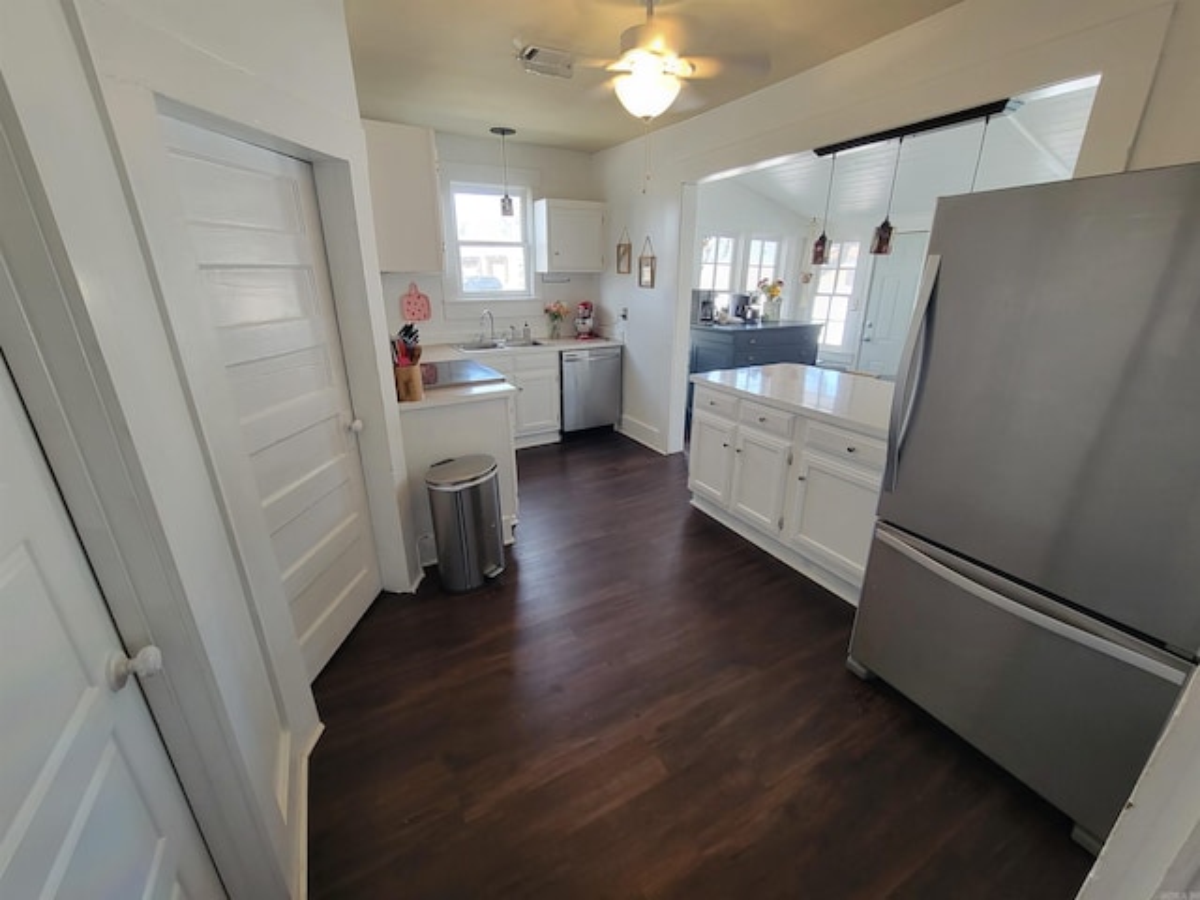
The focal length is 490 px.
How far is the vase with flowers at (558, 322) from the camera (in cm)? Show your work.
Edges: (557, 300), (557, 339)
True size ≈ 39.5 cm
Apparent size = 339 - 300 = 39 px
Distance from the camera = focal length · true size / apparent size = 490 · 39.5 / 39 = 496.3 cm
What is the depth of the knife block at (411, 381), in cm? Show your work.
Edges: (410, 364), (410, 402)
True size ≈ 19.1 cm
Apparent size = 402 - 364 = 38 px
Distance from the camera = focal length · true size / apparent size = 490 · 19.1 / 38 = 246.3 cm
